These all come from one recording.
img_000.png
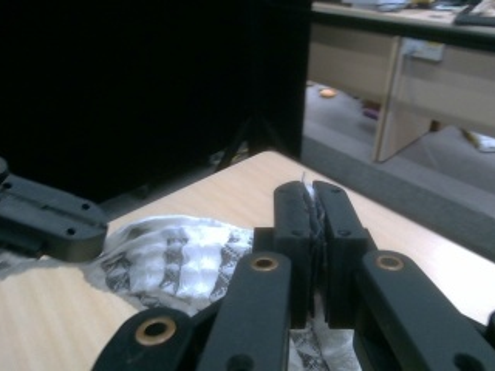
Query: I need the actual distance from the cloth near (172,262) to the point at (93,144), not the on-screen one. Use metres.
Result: 1.2 m.
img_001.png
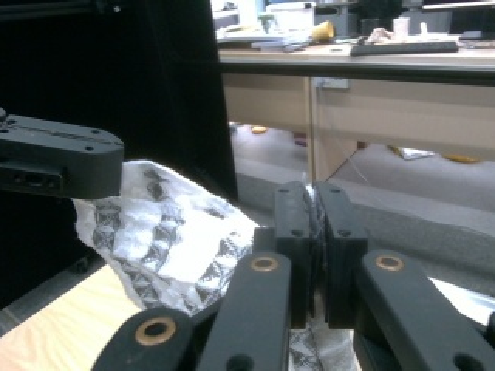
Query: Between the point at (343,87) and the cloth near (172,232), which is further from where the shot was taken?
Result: The point at (343,87).
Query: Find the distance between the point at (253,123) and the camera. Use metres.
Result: 2.0 m.
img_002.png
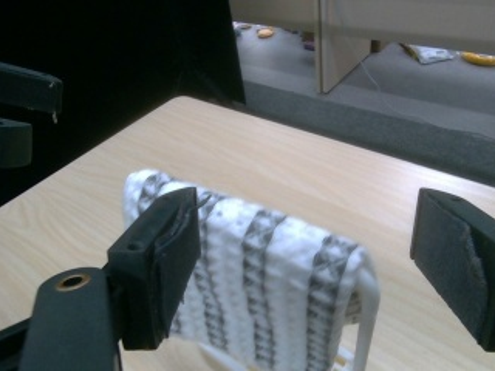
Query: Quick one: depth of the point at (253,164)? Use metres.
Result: 0.5 m.
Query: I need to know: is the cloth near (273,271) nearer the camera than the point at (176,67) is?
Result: Yes.
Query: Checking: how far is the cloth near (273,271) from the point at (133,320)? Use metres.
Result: 0.1 m.
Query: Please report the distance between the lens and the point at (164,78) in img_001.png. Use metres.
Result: 1.4 m.
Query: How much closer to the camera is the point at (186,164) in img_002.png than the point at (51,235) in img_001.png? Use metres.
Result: 0.9 m.
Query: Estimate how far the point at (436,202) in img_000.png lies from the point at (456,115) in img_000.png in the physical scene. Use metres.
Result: 0.4 m.
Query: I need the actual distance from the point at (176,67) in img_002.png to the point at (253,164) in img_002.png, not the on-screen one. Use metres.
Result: 1.2 m.
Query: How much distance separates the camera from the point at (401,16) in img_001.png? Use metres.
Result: 1.6 m.
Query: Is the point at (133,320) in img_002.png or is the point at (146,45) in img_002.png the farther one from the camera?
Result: The point at (146,45) in img_002.png.
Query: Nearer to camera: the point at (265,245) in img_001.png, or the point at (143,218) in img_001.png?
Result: The point at (265,245) in img_001.png.
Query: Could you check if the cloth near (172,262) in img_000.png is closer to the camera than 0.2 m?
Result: Yes.
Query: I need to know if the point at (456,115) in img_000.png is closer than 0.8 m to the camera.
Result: No.
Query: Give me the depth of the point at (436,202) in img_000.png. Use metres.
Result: 1.5 m.
